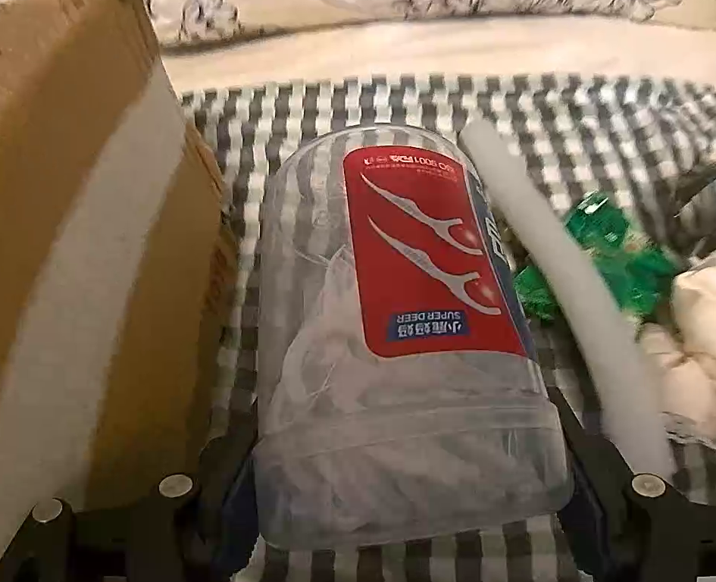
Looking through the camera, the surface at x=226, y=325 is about 21.2 cm away.
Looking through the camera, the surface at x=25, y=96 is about 7.5 cm away.
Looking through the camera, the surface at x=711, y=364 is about 13.8 cm away.
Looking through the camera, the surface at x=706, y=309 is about 14.9 cm away.
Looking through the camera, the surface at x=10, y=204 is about 7.4 cm away.
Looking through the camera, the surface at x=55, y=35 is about 8.3 cm away.
